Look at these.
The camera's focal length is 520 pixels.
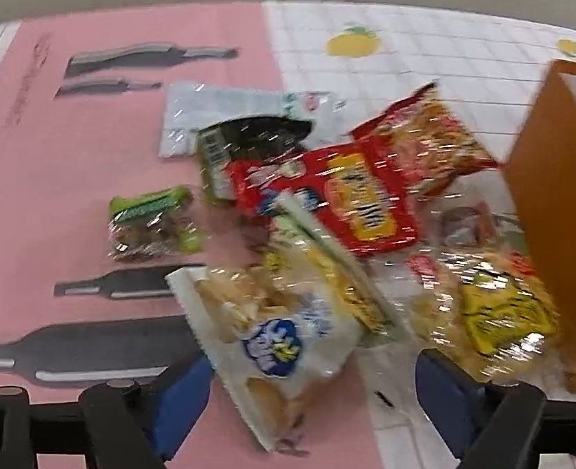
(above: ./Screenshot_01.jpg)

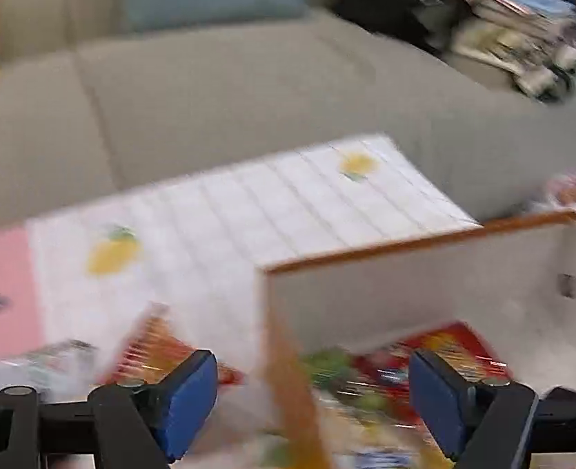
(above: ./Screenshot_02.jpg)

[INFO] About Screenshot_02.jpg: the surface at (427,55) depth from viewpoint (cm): 102
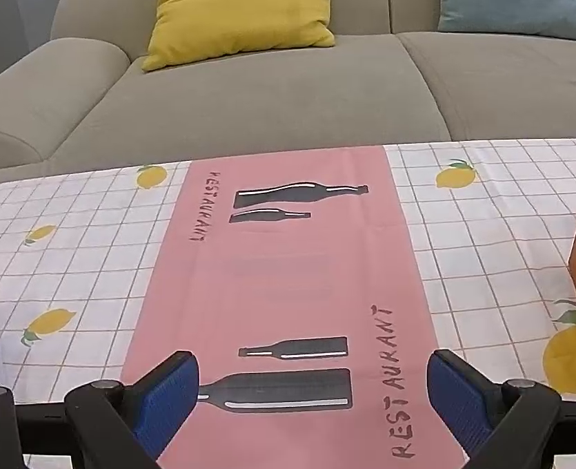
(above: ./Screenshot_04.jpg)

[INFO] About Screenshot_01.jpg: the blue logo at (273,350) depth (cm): 24
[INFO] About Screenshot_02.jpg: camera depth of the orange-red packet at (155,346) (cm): 36
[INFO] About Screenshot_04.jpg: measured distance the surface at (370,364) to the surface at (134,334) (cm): 23
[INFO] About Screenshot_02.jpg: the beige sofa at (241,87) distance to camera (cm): 82
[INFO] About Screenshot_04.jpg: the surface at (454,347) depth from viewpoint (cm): 44
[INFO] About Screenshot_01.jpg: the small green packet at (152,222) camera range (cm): 30
